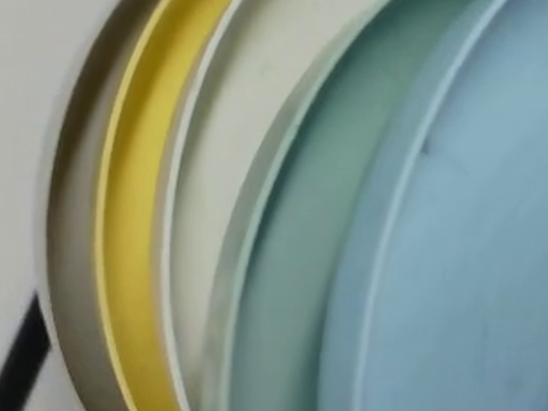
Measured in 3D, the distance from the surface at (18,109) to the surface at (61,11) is 3.5 cm.
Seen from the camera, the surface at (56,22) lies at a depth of 35.1 cm.
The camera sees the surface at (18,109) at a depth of 34.7 cm.
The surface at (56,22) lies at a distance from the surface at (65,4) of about 0.7 cm.
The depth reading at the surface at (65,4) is 35.2 cm.
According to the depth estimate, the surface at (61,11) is 35.2 cm from the camera.
